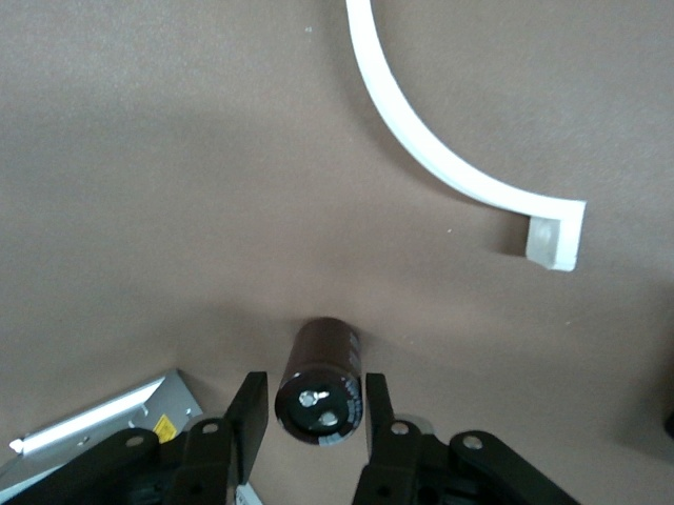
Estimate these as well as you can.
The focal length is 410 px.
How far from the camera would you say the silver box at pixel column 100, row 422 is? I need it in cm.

Relative to the camera, the silver box at pixel column 100, row 422 sits at a depth of 17.6 centimetres.

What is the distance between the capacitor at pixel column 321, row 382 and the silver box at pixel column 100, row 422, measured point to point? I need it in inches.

The real-world distance between the capacitor at pixel column 321, row 382 and the silver box at pixel column 100, row 422 is approximately 4.4 inches.

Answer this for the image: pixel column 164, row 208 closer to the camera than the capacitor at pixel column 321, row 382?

Nope.

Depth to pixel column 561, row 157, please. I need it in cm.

The camera sees pixel column 561, row 157 at a depth of 15.6 centimetres.

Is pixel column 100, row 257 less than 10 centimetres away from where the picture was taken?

Nope.

